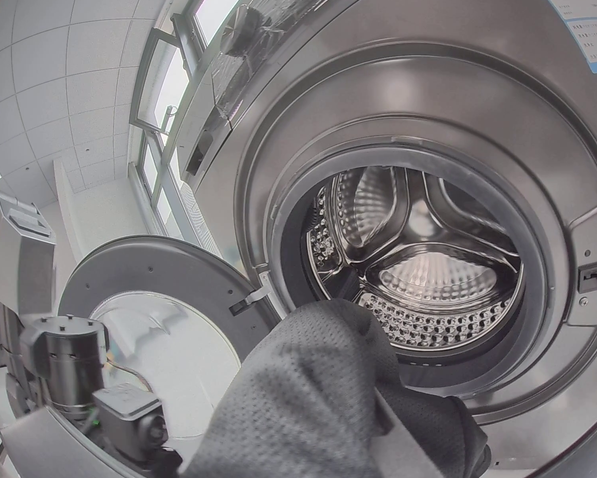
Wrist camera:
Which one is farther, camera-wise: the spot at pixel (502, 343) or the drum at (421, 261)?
drum at (421, 261)
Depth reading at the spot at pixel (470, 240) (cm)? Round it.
34
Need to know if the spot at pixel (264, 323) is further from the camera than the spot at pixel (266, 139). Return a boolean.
True
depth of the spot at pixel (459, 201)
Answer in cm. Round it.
33
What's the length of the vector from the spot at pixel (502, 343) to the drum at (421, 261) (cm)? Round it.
30
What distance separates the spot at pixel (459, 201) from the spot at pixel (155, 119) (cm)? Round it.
330
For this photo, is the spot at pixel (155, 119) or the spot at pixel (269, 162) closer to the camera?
spot at pixel (269, 162)
